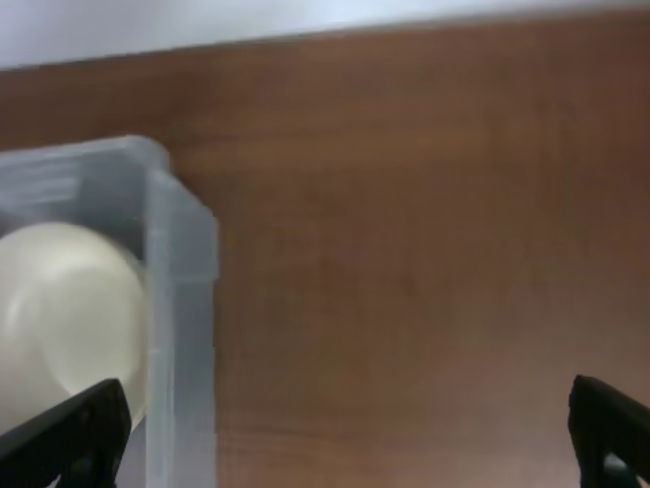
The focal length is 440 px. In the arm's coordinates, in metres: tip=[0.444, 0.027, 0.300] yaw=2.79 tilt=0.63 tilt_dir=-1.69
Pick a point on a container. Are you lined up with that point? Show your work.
Container: pixel (100, 185)
Spot straight below the gripper: (395, 344)
Gap right in the image ≈ -0.237 m
Gap up in the image ≈ 0.129 m
Image right, in the arm's axes = (cos(yaw), sin(yaw)) = (cos(2.79), sin(2.79)) = (-0.939, 0.344)
Image up, in the arm's axes = (-sin(yaw), cos(yaw)) = (-0.344, -0.939)
Move = gap right * image right + gap up * image up = -0.237 * (-0.939, 0.344) + 0.129 * (-0.344, -0.939) = (0.178, -0.203) m
New position = tip + move = (0.444, 0.027) + (0.178, -0.203) = (0.622, -0.176) m
Length of the move = sqrt(0.178^2 + (-0.203)^2) = 0.270 m
Lined up (within 0.02 m)? 0.270 >= 0.02, so no
